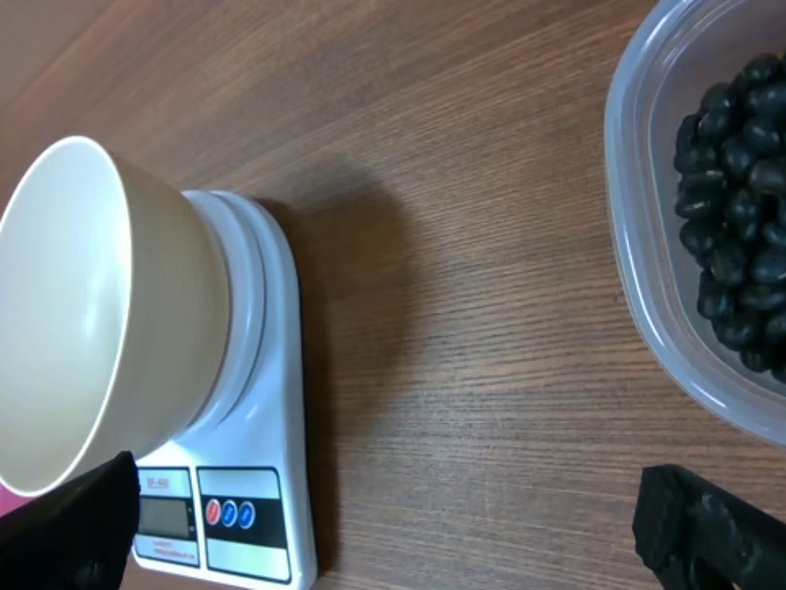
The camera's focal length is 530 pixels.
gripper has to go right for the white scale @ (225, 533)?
Nope.
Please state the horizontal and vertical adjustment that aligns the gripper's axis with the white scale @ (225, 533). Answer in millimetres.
The gripper should go 90 mm to the left and 158 mm down.
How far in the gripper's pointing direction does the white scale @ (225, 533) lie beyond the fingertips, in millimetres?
Roughly 128 mm ahead of the tips.
